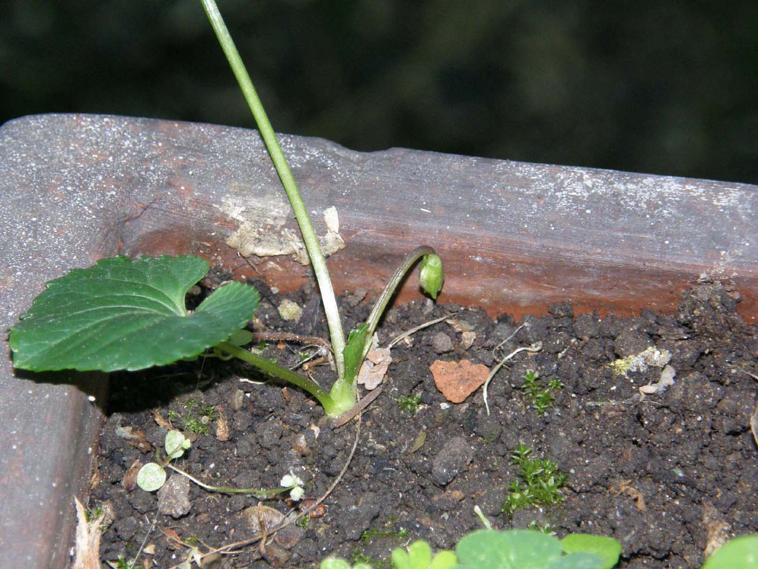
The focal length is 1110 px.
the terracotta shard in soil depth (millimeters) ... 193
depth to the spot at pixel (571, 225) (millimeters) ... 194
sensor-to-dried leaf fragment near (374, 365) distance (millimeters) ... 196
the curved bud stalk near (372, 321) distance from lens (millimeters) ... 191
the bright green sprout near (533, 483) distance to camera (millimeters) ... 181
